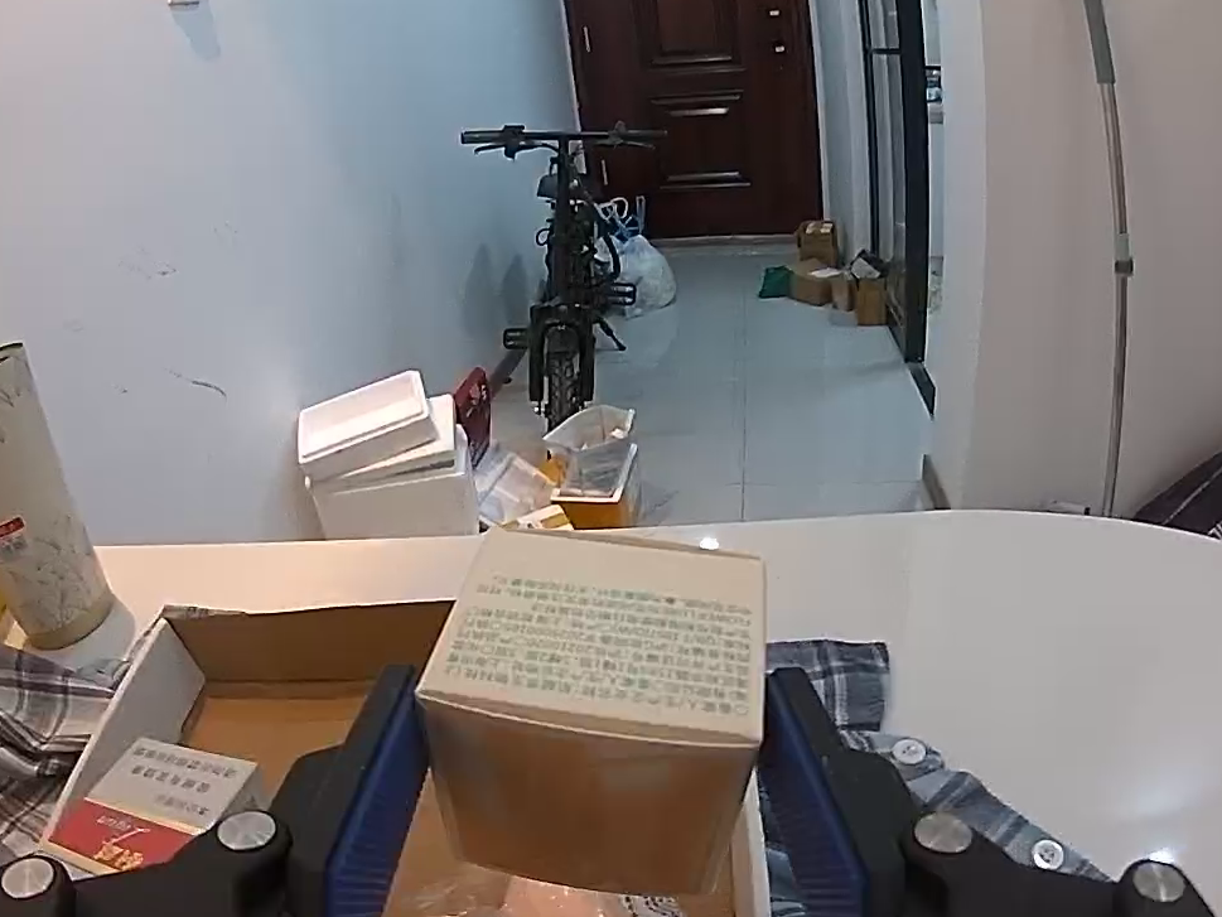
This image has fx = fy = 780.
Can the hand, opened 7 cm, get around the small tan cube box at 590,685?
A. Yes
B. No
A. Yes
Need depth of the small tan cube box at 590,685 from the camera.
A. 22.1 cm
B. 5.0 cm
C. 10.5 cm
C. 10.5 cm
